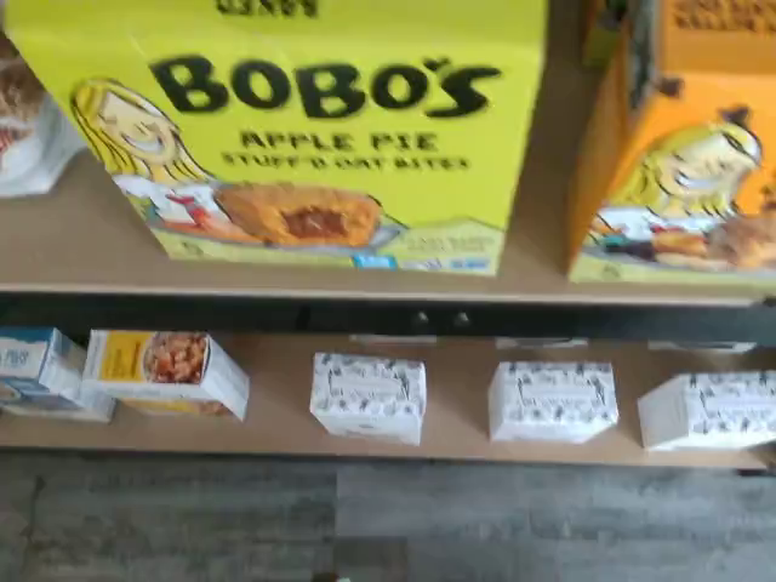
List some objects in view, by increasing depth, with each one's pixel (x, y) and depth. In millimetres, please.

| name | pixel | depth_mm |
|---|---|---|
| yellow-green snack box | [357, 133] | 240 |
| orange snack box | [674, 181] | 248 |
| white snack bag | [38, 142] | 341 |
| white and yellow box | [736, 411] | 774 |
| white and yellow box | [564, 401] | 788 |
| white and yellow box | [149, 371] | 798 |
| white and yellow box | [352, 395] | 800 |
| blue and white box | [41, 370] | 806 |

